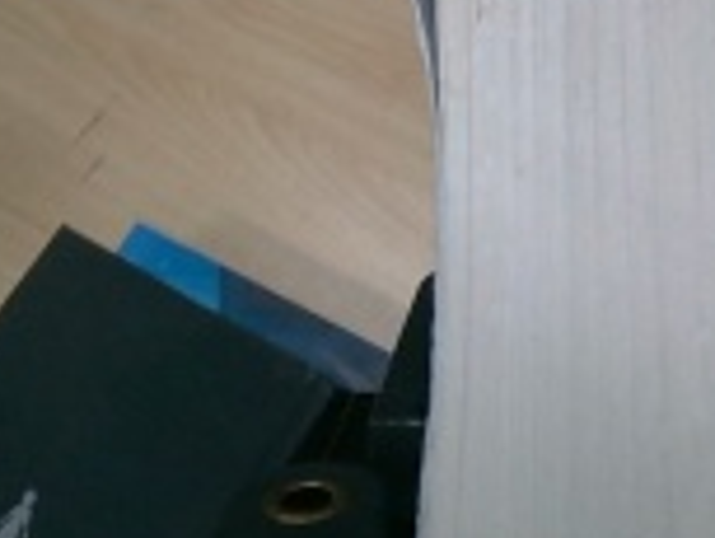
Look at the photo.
Estimate the distance that separates the point at 577,198 and the point at 394,81. Answer in inches.
17.7 inches
Which of these two is further from the camera: the point at 7,269, the point at 577,198?
the point at 7,269
how far apart the point at 21,119 and the point at 212,348
Answer in inches.
9.7 inches
